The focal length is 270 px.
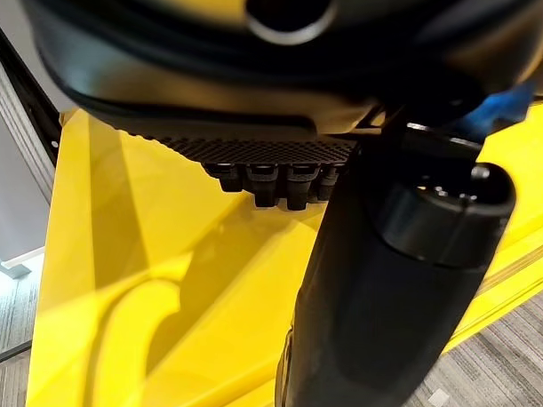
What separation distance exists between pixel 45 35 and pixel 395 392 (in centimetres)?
10.3

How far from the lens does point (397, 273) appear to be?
0.053m

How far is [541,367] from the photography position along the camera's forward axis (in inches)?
21.91

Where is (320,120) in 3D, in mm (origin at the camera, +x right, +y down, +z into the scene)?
(11, -19, 61)

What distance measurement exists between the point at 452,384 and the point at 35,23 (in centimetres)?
80.0

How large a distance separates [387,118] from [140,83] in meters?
0.051

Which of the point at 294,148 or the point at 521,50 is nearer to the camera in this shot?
the point at 521,50

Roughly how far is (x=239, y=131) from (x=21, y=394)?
41.22 inches

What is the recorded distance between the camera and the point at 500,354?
0.587 meters

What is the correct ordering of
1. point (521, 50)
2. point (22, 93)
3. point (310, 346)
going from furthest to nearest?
point (22, 93)
point (310, 346)
point (521, 50)

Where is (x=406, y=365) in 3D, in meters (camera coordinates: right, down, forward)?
(0.030, 0.037, 0.058)

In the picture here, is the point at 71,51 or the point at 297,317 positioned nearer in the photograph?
the point at 71,51

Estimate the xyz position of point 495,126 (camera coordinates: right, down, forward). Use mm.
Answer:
(43, -15, 50)

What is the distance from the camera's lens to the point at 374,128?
61mm

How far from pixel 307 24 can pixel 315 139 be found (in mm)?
27

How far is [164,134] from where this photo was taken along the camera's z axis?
6.9 cm

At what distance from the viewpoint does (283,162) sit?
8.5 cm

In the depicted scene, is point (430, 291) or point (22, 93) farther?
point (22, 93)

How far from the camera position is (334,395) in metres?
0.066

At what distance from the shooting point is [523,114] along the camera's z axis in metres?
0.048

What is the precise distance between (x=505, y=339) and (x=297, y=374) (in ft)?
2.684

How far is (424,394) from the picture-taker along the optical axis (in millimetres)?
554

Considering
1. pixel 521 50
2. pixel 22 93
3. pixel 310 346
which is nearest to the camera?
pixel 521 50
